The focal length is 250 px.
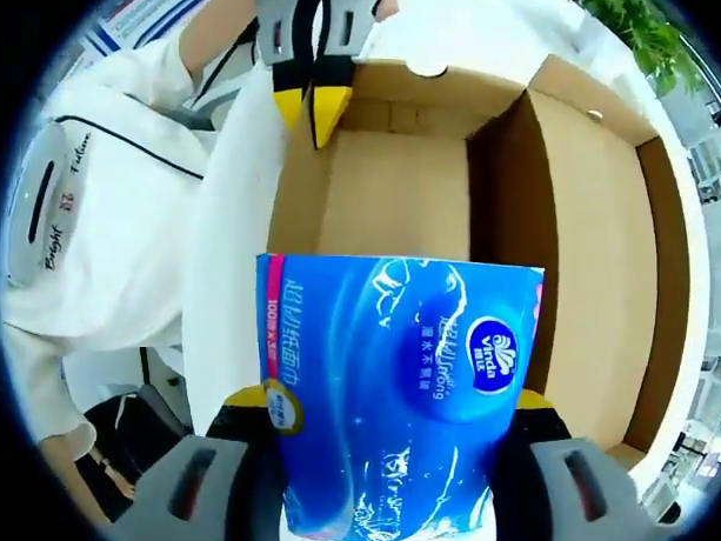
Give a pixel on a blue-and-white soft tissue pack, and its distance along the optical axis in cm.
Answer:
[400,376], 5.6 cm

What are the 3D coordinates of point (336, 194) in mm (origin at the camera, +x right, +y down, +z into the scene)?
(-21, -65, 206)

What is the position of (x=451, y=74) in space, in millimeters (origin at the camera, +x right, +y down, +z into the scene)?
(58, -134, 120)

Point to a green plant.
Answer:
[643, 31]

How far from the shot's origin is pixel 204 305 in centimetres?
21.3

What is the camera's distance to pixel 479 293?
2.27 inches

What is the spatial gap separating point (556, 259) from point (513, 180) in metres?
0.08

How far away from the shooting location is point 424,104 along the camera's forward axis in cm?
15.7

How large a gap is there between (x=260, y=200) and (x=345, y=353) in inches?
8.00

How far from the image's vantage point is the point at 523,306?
0.186ft

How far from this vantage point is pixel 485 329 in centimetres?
5.7

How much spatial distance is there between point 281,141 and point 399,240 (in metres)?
0.16

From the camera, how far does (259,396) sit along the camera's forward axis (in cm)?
8.3

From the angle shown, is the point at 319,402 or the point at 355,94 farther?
the point at 355,94

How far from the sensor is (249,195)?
0.718 feet

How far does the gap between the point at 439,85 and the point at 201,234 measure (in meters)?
0.26

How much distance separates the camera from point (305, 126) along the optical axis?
13.3 cm

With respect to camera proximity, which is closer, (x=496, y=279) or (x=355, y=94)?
(x=496, y=279)
